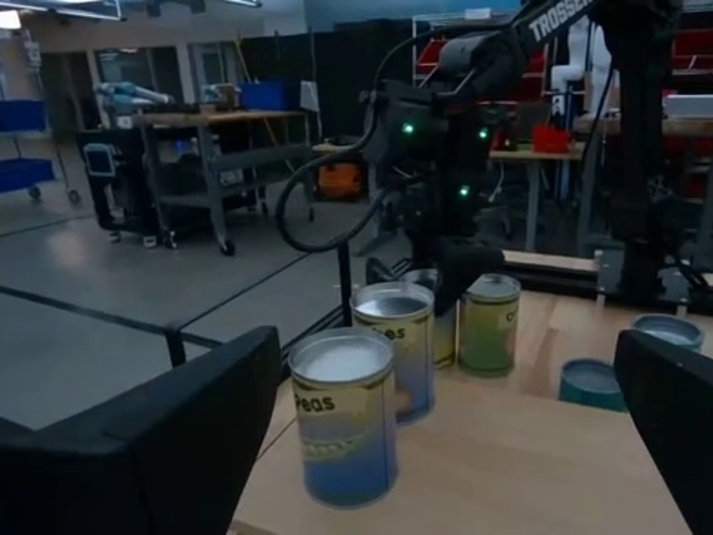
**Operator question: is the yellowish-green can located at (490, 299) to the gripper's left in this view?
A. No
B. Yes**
A

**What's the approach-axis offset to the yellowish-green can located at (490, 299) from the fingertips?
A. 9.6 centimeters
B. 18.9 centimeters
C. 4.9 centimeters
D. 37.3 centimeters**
D

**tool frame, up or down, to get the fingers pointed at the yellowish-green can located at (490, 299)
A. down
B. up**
A

